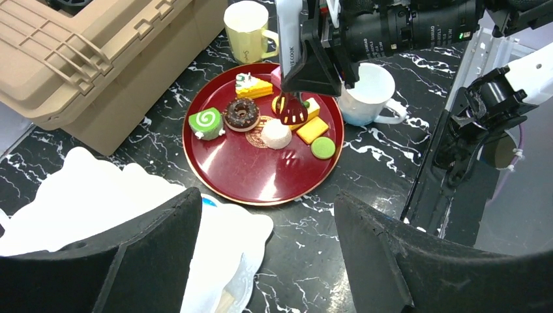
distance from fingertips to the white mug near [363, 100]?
38.3 cm
